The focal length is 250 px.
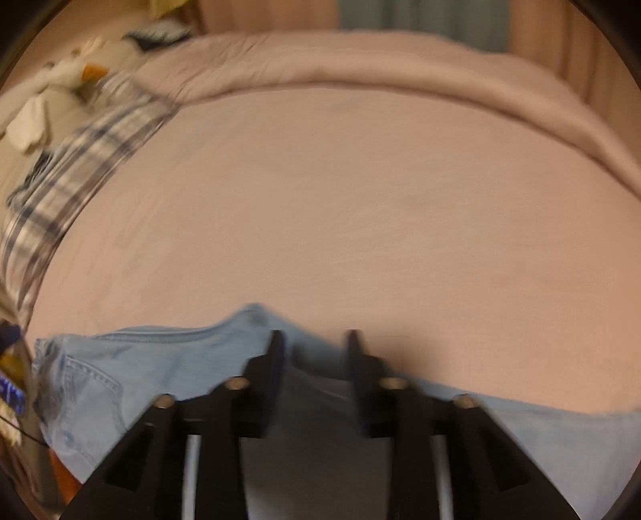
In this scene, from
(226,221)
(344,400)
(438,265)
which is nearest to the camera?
(344,400)

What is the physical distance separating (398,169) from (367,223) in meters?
0.090

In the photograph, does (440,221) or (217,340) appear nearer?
(217,340)

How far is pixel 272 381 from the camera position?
0.082m

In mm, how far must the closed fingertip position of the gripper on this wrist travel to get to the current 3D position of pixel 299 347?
21

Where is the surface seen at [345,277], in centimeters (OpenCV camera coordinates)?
(2.0, 0.3, 18.1)

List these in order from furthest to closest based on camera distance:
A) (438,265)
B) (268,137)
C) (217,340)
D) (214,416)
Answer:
(268,137) > (438,265) > (217,340) > (214,416)

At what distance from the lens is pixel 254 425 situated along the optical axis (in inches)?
2.50

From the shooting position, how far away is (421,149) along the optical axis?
0.260 meters

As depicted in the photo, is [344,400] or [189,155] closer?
[344,400]

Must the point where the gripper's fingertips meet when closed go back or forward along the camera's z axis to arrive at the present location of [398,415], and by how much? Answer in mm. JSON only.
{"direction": "back", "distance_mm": 68}

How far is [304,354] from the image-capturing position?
14.3cm

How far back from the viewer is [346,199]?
0.737 feet

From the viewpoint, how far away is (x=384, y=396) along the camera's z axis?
0.072 meters

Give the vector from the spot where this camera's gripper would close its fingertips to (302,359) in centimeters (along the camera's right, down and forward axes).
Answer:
(-1.0, 1.5, 1.2)

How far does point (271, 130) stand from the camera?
33.6 cm

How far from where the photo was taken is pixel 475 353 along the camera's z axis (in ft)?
0.443

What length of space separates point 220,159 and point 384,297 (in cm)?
29.3

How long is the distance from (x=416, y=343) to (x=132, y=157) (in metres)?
0.684

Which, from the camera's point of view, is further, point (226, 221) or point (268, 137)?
point (268, 137)

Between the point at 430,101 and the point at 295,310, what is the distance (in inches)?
17.85

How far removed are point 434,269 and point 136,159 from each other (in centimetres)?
62.2

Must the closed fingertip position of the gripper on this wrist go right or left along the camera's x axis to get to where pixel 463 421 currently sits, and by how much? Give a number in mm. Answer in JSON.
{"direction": "right", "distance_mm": 44}

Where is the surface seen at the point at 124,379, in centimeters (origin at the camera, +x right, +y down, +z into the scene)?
(-16.4, 9.1, 15.1)

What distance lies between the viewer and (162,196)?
0.943 feet

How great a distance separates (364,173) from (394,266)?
0.388ft

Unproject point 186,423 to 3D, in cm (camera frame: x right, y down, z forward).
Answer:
(-4.2, 4.8, 6.1)
